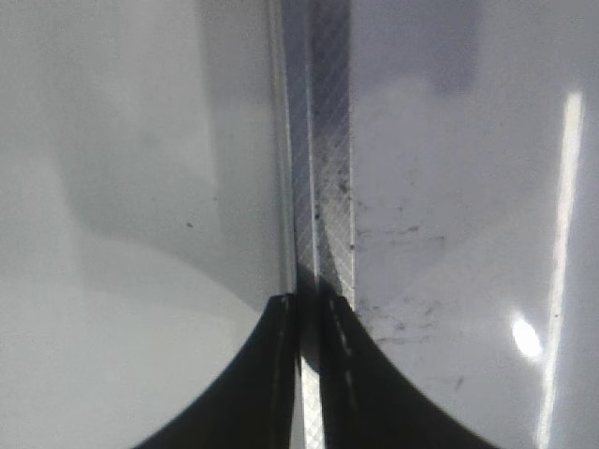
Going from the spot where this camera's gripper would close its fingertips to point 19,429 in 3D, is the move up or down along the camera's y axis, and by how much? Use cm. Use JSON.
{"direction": "down", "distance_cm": 2.6}

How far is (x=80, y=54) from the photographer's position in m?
0.099

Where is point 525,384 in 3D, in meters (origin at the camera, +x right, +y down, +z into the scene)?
(0.069, 0.054, 0.142)

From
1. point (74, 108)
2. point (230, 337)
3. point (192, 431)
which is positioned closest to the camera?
point (192, 431)

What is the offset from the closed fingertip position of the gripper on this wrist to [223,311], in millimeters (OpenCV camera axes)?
(-23, -4, 3)

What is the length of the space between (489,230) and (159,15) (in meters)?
0.096

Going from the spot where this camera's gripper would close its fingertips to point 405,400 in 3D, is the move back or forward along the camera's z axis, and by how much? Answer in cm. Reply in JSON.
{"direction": "back", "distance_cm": 4.8}

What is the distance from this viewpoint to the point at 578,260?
0.430 ft

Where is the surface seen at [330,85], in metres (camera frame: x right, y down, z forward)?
(0.007, -0.028, 0.104)

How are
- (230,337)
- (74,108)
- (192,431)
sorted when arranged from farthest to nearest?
(230,337), (74,108), (192,431)

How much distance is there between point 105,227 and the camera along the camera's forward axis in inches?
4.35

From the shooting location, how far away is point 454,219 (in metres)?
0.120

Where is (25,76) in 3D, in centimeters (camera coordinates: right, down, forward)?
(-5.8, -2.8, 9.8)

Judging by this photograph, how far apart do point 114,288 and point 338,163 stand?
0.063 metres

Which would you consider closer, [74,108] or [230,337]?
[74,108]

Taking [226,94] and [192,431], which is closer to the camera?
[192,431]

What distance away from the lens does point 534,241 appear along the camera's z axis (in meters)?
0.126

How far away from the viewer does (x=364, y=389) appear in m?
0.076

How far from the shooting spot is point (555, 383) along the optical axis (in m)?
0.144

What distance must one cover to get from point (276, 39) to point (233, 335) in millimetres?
77

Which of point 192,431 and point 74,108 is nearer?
point 192,431

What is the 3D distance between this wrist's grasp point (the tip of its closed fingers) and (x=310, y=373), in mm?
12

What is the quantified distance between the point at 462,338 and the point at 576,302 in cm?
3.5

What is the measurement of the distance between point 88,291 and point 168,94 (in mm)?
52

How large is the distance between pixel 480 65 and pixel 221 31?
0.061 metres

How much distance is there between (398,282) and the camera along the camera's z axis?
0.122 m

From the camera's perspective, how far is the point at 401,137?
11.1 centimetres
